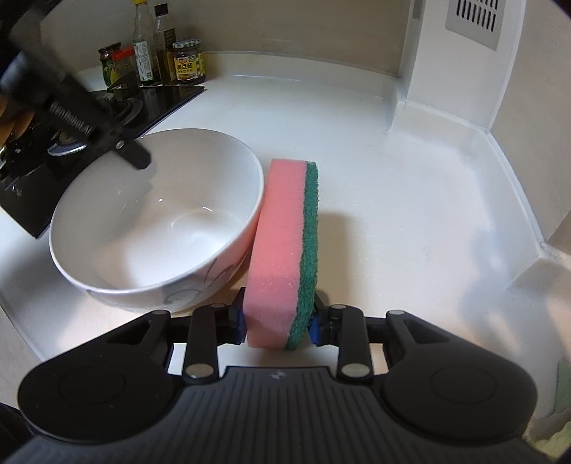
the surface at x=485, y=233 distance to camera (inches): 9.2
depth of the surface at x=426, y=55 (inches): 10.3
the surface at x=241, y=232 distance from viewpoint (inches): 4.8
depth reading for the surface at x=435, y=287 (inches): 7.7
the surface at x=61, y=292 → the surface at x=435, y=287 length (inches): 13.1
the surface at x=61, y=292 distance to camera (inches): 7.1
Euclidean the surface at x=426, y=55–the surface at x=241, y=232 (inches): 14.0
